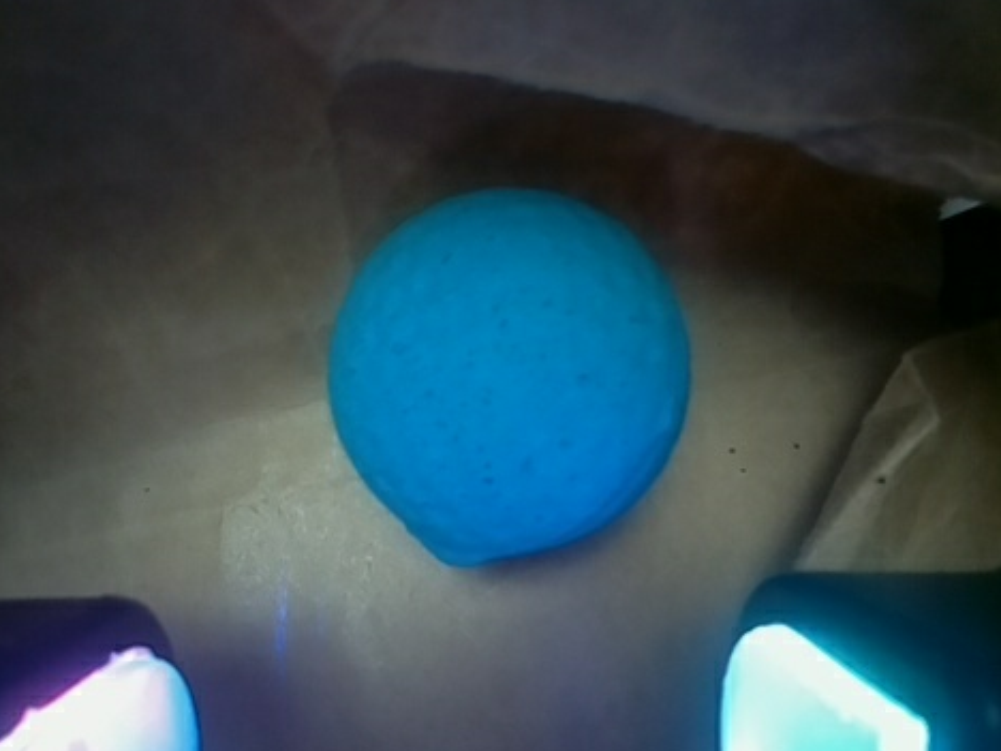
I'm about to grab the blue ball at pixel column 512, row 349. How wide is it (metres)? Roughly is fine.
0.04
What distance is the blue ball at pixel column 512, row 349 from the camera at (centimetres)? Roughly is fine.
7
